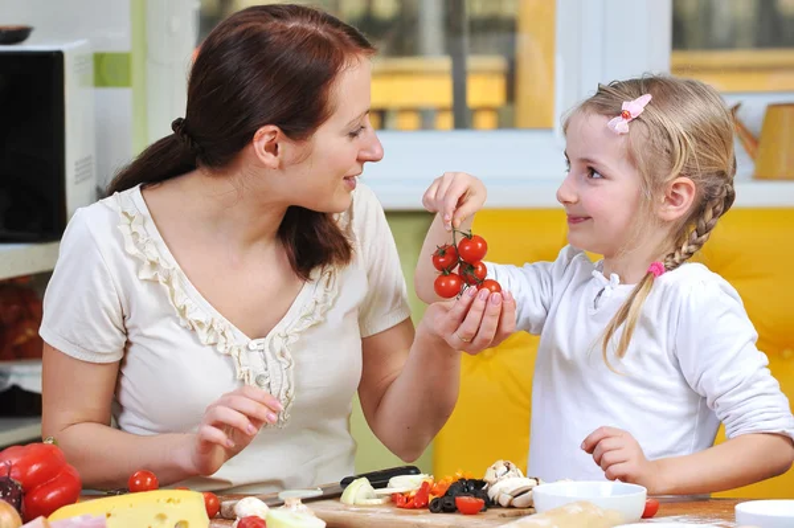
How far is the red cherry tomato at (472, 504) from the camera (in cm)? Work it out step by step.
Edge pixels: (455, 505), (485, 505)
Real span ≈ 2.8 cm
Span in pixels = 485 - 455 = 30 px
Focal length ≈ 1960 px
Depth = focal length × real span / span in pixels = 1960 × 2.8 / 30 = 182.9 cm
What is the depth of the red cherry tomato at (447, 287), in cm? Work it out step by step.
Edge pixels: (433, 285), (463, 285)
Real span ≈ 3.0 cm
Span in pixels = 463 - 433 = 30 px
Depth = focal length × real span / span in pixels = 1960 × 3.0 / 30 = 196.0 cm
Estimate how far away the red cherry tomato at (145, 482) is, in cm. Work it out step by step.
Edge pixels: (127, 482), (159, 482)
Real span ≈ 3.0 cm
Span in pixels = 159 - 127 = 32 px
Depth = focal length × real span / span in pixels = 1960 × 3.0 / 32 = 183.8 cm
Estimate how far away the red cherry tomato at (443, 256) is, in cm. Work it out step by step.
Edge pixels: (447, 244), (447, 271)
Real span ≈ 2.8 cm
Span in pixels = 271 - 244 = 27 px
Depth = focal length × real span / span in pixels = 1960 × 2.8 / 27 = 203.3 cm
